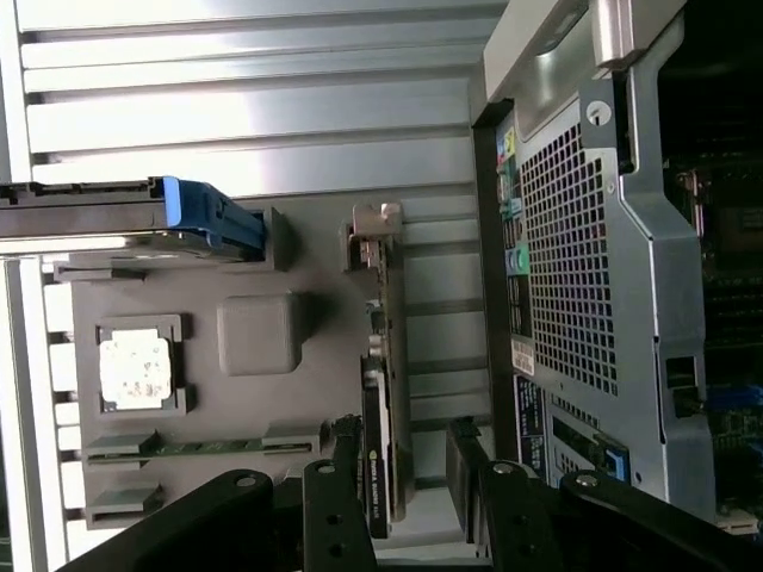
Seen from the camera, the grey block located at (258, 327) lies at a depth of 7 inches.
